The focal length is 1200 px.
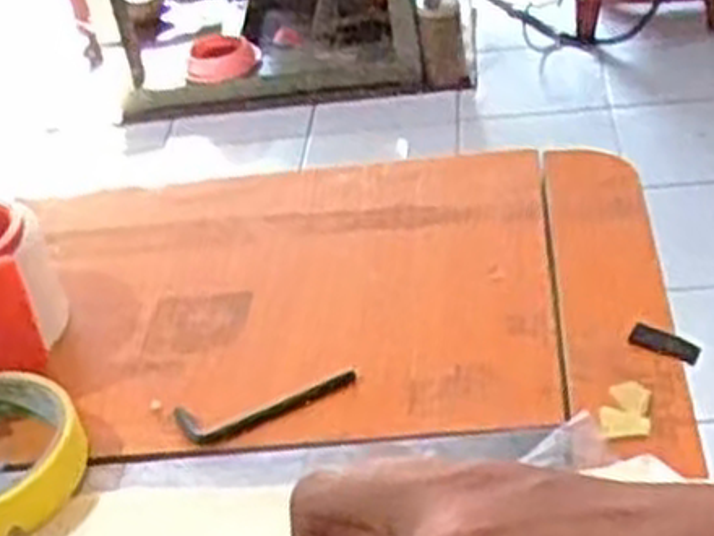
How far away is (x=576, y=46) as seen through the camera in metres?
2.827

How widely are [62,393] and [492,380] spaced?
18.3cm

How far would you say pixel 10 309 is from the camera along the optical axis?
1.735 ft

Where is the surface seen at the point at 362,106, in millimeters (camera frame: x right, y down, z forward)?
(14, -361, 2688)

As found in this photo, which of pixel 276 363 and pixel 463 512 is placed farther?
pixel 276 363

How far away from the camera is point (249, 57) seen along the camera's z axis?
9.281 ft

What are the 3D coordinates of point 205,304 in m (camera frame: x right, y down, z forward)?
(-0.072, 0.018, 0.579)

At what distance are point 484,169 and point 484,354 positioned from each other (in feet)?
0.528

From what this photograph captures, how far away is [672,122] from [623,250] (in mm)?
1916

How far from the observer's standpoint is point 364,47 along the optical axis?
2.804 meters

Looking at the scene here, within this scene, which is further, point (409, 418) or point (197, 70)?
point (197, 70)

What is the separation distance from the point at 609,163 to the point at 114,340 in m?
0.278

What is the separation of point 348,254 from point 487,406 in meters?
0.143

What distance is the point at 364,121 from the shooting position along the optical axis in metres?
2.638

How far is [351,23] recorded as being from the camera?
2.839 metres

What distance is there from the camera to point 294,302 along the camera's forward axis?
0.566 metres

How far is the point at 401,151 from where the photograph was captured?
256.9 cm

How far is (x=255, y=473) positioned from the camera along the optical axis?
47.1 centimetres

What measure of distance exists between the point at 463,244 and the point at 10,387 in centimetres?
22.2

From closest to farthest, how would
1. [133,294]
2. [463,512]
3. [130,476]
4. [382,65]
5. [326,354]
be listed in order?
[463,512], [130,476], [326,354], [133,294], [382,65]

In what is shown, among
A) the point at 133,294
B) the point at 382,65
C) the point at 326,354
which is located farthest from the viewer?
the point at 382,65

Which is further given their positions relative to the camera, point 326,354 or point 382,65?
point 382,65

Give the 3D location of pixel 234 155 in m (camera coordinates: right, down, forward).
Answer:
(-0.292, -0.269, 2.892)
